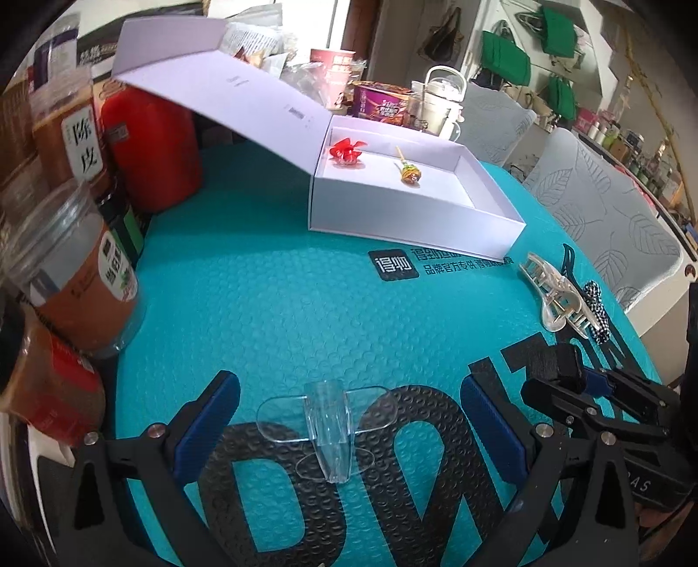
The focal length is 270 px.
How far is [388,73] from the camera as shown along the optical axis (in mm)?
2446

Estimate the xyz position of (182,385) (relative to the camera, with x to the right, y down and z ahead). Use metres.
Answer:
(-0.108, 0.059, 0.143)

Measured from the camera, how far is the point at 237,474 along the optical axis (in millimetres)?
118

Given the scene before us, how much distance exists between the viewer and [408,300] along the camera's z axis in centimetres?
21.6

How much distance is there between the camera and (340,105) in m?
0.444

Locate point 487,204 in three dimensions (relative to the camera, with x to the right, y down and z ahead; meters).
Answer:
(0.186, -0.121, 0.305)

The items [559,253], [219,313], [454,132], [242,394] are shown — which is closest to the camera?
[242,394]

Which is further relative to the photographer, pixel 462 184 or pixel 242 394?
pixel 462 184

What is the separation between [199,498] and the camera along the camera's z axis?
10.3 centimetres

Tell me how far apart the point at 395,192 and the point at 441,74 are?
7.572ft

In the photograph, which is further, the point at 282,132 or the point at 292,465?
the point at 282,132

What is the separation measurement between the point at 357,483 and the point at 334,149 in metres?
0.377

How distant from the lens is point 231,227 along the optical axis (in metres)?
0.238

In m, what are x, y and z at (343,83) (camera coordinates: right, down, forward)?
(-0.008, -0.406, 0.395)

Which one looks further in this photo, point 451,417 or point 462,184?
point 462,184

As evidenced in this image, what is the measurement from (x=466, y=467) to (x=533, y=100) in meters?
2.696

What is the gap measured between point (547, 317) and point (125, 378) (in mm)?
377

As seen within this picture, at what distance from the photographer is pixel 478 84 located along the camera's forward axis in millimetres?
1296

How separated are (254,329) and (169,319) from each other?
70mm

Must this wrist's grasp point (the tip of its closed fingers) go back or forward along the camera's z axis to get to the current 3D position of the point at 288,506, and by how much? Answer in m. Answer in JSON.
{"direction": "back", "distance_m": 0.018}

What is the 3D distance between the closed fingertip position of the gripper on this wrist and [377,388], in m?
0.048

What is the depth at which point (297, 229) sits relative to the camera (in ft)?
0.814

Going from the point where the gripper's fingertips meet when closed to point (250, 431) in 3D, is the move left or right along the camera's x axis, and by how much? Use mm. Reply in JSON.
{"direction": "left", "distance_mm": 57}

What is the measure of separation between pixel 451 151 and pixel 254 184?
12.40 inches

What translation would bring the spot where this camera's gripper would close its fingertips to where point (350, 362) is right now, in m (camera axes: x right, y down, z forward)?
(0.002, 0.010, 0.045)

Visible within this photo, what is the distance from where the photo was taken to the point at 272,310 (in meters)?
0.190

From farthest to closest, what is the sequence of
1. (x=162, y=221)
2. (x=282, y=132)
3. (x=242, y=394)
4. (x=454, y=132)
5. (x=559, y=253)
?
(x=454, y=132) > (x=559, y=253) > (x=162, y=221) > (x=282, y=132) > (x=242, y=394)
